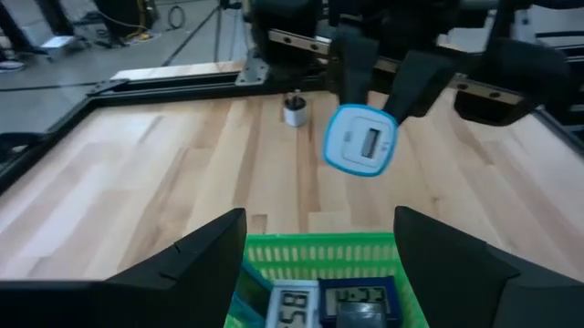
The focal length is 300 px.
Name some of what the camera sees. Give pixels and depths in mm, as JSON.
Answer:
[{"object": "small display", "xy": [359, 139], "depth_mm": 122}]

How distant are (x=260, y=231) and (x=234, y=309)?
0.353ft

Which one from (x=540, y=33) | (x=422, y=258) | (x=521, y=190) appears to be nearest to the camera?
(x=422, y=258)

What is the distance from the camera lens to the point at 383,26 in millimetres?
181

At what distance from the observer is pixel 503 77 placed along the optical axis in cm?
17.8

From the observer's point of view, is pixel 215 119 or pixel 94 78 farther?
pixel 94 78

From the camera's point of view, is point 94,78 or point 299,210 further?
point 94,78

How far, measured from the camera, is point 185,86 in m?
0.562

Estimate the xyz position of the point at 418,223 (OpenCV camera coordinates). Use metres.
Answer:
(0.037, 0.017, 0.089)

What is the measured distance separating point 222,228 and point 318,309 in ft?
0.523

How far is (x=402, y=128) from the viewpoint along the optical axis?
413 mm

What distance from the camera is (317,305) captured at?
21.1cm

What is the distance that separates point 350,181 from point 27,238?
0.366 metres

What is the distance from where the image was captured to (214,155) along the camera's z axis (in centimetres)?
40.8

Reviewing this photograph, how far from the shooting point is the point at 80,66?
3352mm

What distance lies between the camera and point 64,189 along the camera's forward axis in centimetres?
38.1

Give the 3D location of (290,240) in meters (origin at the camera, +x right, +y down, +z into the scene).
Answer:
(-0.003, 0.057, 0.225)

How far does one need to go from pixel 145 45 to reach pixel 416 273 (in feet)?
14.408
